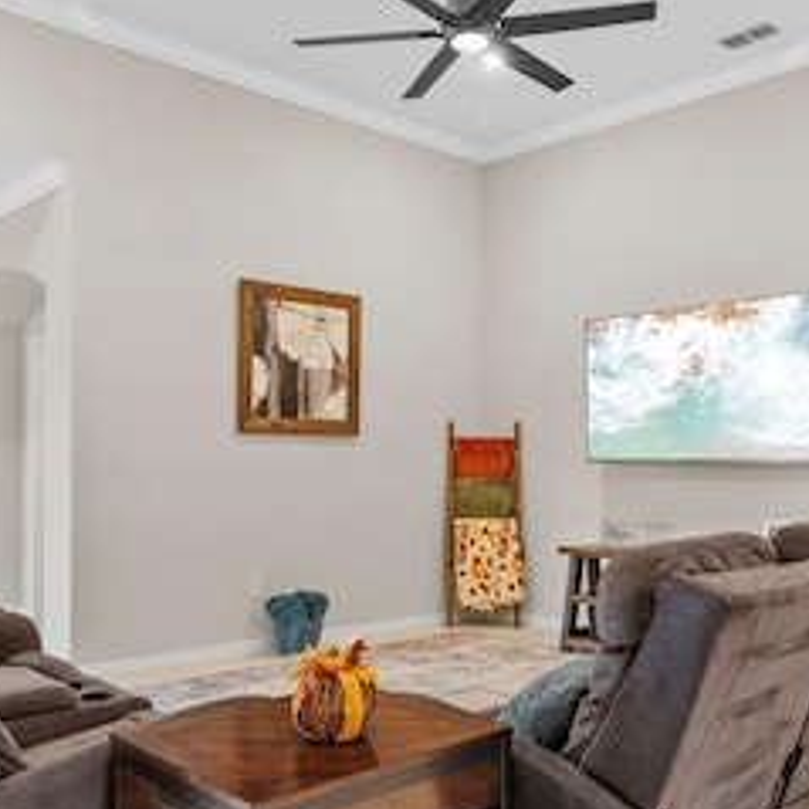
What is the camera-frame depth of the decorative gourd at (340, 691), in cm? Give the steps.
Edges: (334, 643), (334, 745)
Actual size across the view ≈ 20.9 cm
Apparent size = 745 − 643 = 102 px
Focal length ≈ 960 px
Depth = focal length × actual size / apparent size = 960 × 20.9 / 102 = 196.7 cm
